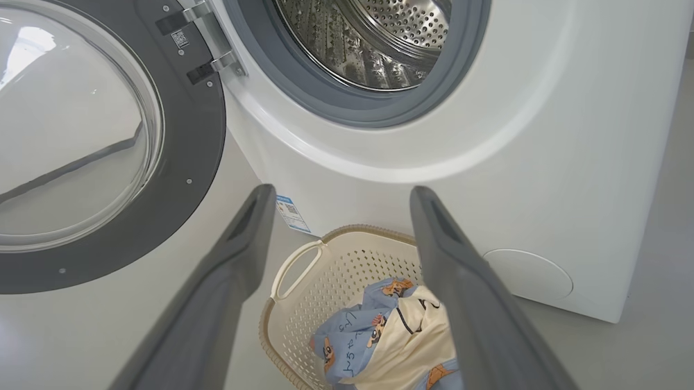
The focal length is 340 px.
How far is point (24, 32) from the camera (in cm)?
37.5
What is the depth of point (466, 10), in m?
0.300
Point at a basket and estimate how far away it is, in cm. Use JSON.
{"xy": [365, 253], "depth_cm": 57.0}
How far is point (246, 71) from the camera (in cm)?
52.9
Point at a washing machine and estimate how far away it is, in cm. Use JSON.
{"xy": [420, 38], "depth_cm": 69.7}
